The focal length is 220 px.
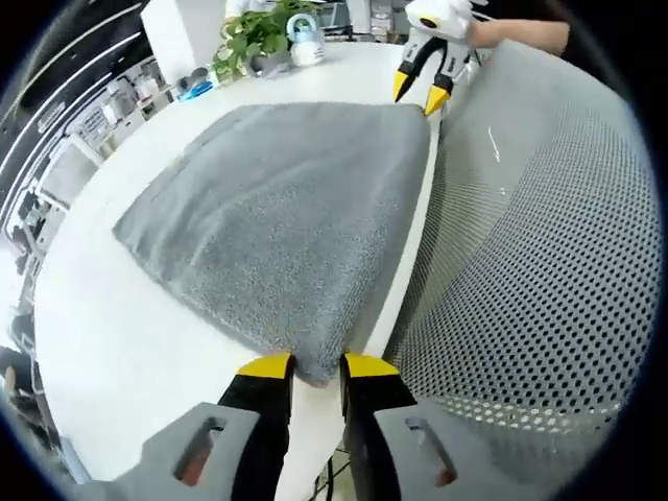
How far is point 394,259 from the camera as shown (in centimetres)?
15.4

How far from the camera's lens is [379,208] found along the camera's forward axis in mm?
171

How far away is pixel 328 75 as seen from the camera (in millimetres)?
427

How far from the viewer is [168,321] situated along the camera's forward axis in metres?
0.149

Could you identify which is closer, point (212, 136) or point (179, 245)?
point (179, 245)

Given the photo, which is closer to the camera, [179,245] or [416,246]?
[416,246]

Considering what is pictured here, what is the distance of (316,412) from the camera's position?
0.110m

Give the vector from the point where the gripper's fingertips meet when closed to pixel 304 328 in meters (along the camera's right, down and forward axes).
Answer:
(-0.010, -0.006, 0.004)

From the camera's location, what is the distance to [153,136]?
0.445 metres

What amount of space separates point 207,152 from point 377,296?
0.309 metres

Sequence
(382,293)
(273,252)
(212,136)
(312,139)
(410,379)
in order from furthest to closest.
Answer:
1. (212,136)
2. (312,139)
3. (273,252)
4. (382,293)
5. (410,379)

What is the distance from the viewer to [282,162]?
22.4 centimetres

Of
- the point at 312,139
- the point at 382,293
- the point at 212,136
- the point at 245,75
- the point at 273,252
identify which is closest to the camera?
the point at 382,293

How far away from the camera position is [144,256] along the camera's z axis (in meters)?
0.189

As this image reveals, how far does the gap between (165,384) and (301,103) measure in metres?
0.428

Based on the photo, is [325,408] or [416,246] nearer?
[325,408]

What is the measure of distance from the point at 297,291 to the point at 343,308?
3.3cm

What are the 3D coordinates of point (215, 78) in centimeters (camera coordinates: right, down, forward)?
(-39.4, -62.9, 53.2)

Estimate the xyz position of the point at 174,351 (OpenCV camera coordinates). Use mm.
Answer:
(-122, 79, 136)

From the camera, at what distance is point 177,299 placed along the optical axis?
157 mm

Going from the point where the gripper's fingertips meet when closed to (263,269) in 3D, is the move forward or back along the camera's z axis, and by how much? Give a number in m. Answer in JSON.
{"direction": "forward", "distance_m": 0.033}

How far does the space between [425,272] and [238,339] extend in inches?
5.51

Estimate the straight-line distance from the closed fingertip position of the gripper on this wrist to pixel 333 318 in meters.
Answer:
0.014

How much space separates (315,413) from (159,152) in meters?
0.533

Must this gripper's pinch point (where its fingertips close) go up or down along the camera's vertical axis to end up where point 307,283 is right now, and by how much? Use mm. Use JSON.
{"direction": "up", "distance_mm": 31}

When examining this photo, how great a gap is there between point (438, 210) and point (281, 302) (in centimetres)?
15.1

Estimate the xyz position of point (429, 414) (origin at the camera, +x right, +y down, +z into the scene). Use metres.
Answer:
(0.033, 0.052, 0.051)
